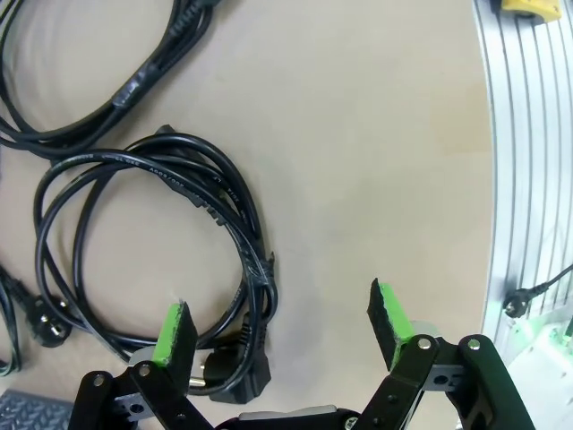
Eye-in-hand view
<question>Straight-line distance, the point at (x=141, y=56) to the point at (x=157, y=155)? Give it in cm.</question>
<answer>6.4</answer>
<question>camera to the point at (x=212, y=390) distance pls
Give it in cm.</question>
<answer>17.2</answer>
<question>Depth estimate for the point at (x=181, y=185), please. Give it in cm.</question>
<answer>15.4</answer>
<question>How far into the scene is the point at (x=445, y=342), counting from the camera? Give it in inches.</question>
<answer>3.8</answer>
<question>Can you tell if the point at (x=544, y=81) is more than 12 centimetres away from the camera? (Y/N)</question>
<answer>Y</answer>
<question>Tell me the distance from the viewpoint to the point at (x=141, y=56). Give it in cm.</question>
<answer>15.6</answer>
